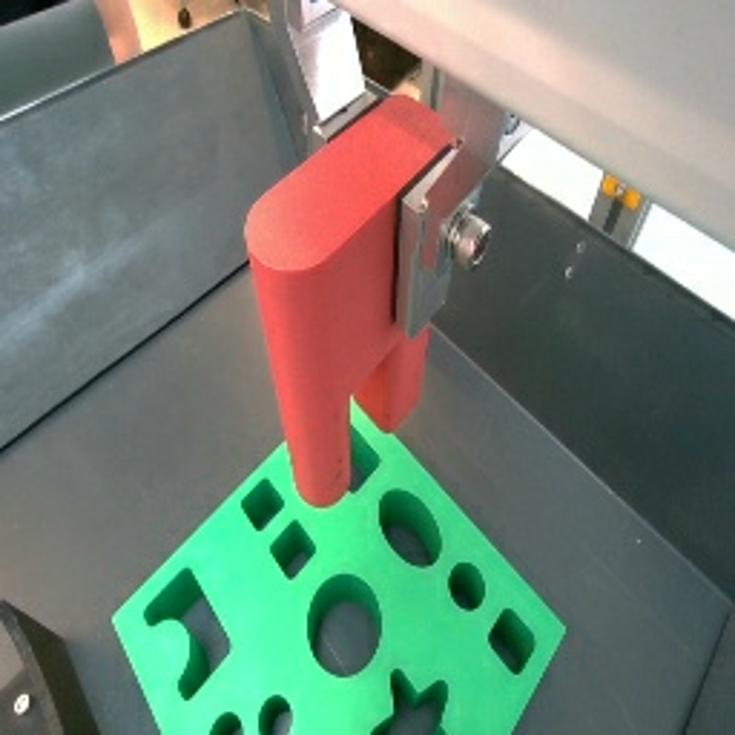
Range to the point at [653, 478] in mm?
Around 390 millimetres.
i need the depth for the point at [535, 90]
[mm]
Around 73 millimetres.
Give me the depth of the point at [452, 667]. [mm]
Around 305 millimetres.
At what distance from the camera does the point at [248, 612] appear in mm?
Around 323 millimetres.
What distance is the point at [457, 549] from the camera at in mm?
Around 344 millimetres.
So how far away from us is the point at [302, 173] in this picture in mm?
Around 116 millimetres.
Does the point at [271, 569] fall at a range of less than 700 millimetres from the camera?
Yes.
